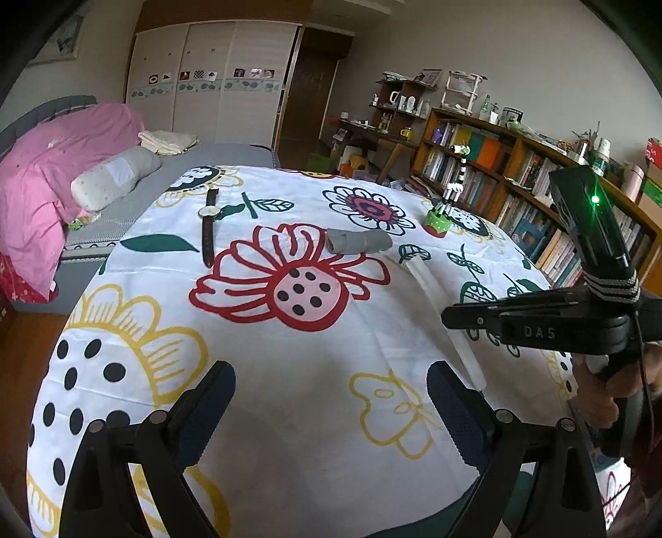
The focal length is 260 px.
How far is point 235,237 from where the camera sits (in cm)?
26.6

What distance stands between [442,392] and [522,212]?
127.1 cm

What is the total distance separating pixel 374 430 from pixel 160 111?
12.715 ft

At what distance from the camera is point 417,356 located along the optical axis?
208 millimetres

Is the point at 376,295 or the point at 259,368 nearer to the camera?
the point at 259,368

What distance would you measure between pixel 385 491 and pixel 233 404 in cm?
11.3

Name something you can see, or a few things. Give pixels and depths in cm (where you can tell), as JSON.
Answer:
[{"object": "white sock", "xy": [430, 286]}, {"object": "brown-strap wristwatch", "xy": [208, 226], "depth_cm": 24.8}, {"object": "rolled grey sock", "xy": [358, 241], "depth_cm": 28.5}, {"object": "flowered tablecloth", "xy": [290, 393], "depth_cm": 16.1}]

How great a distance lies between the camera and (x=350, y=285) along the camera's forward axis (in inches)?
9.91

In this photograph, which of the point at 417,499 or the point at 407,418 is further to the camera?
the point at 407,418

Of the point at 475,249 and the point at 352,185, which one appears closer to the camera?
the point at 475,249

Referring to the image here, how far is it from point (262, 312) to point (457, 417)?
0.167 m

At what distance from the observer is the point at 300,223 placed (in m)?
0.315

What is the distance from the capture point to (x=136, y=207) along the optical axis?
854mm

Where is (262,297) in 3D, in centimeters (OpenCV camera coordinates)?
(-6.1, 0.5, 21.6)

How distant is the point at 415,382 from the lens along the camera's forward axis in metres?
0.188

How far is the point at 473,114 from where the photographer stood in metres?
1.128

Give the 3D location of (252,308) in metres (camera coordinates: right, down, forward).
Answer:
(-0.067, 0.014, 0.206)

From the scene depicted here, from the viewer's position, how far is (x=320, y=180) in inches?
17.72
